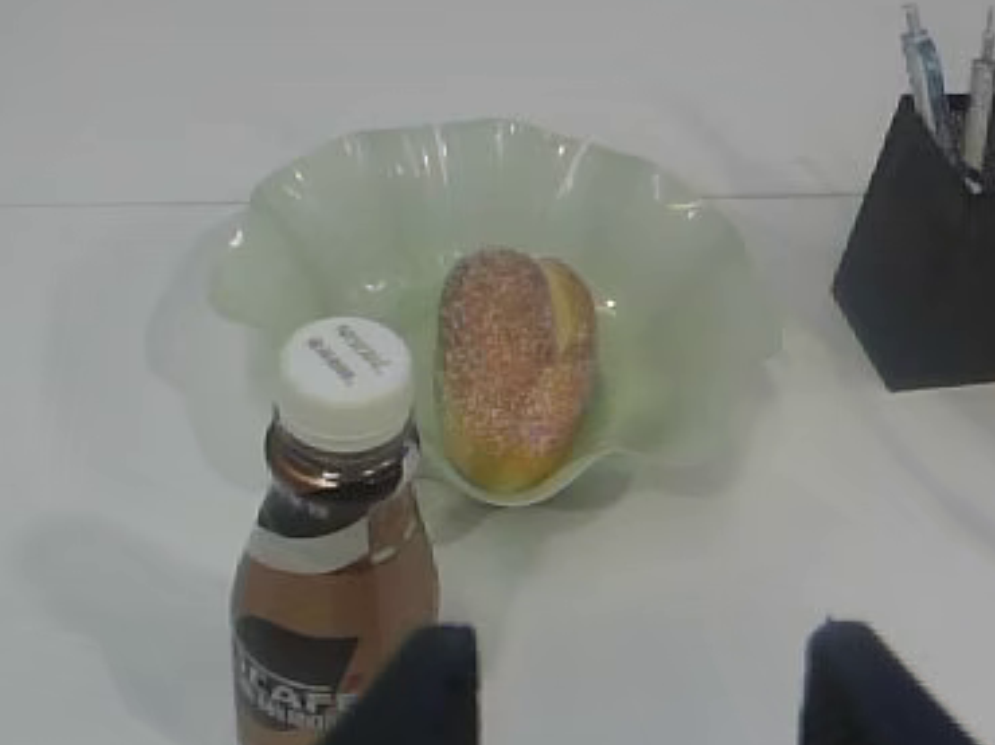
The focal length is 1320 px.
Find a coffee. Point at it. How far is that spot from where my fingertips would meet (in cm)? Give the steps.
Where the fingertips would meet: at (643, 719), depth ≈ 12.0 cm
Coffee: at (326, 550), depth ≈ 33.3 cm
Ahead = object depth - fingertip depth = 33.3 - 12.0 = 21.3 cm
Right of the fingertips ≈ -7.6 cm
Down from the fingertips ≈ 1.3 cm
Distance = √(ahead² + right² + down²) = √(21.3² + (-7.6)² + 1.3²) = 22.7 cm
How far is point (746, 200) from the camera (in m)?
0.678
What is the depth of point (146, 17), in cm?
71.2
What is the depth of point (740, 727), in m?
0.448
